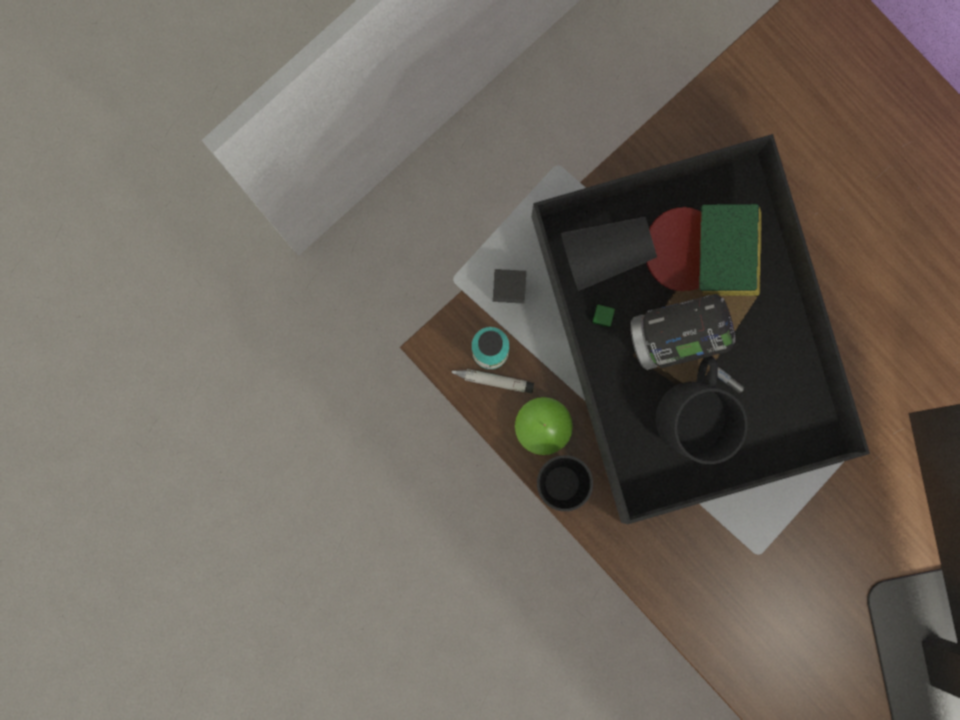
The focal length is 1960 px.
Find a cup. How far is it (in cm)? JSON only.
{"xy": [607, 250], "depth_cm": 231.9}
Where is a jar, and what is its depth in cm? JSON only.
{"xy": [683, 332], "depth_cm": 230.9}
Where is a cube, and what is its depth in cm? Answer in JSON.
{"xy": [603, 316], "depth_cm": 244.0}
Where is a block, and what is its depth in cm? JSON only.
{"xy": [509, 286], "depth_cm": 241.5}
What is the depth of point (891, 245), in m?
2.470
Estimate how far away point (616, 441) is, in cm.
245.2
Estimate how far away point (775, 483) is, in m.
2.451
